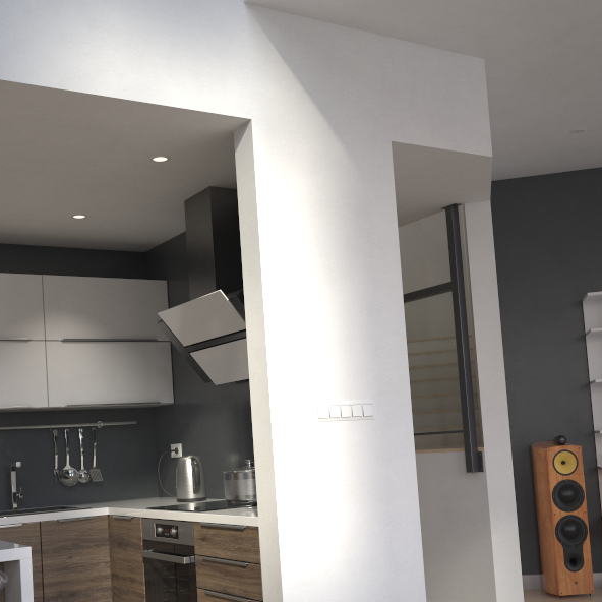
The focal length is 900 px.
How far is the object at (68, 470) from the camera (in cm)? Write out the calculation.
Edges: (68, 428), (68, 486)
Actual span ≈ 36.8 cm
Apparent span = 486 − 428 = 58 px
Depth = focal length × actual span ÷ apparent span = 900 × 36.8 ÷ 58 = 571.0 cm
